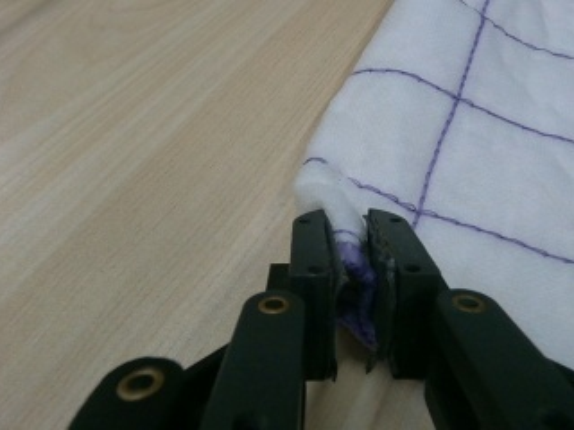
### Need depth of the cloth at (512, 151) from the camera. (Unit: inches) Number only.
5.2

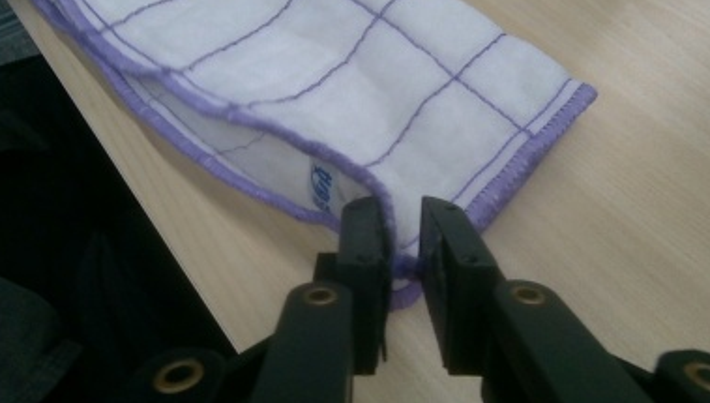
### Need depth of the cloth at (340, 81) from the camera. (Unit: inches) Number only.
6.6

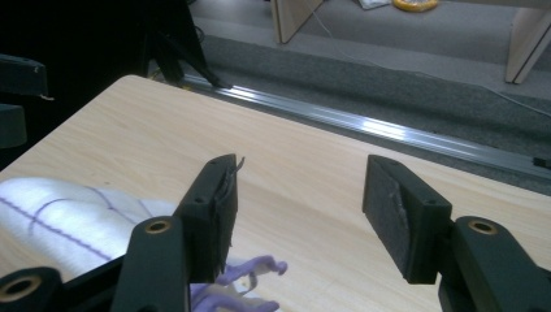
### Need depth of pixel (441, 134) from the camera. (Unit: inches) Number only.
45.2

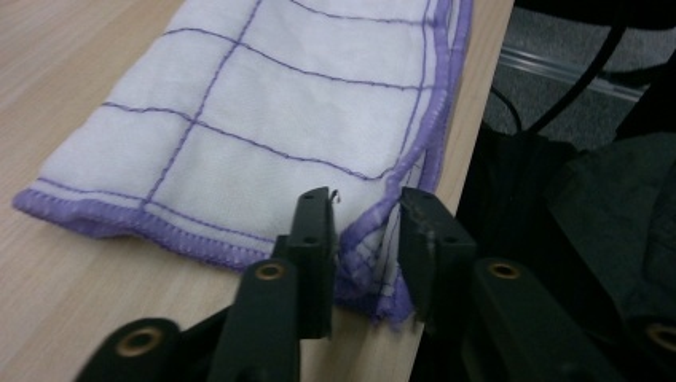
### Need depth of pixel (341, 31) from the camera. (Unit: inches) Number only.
6.7

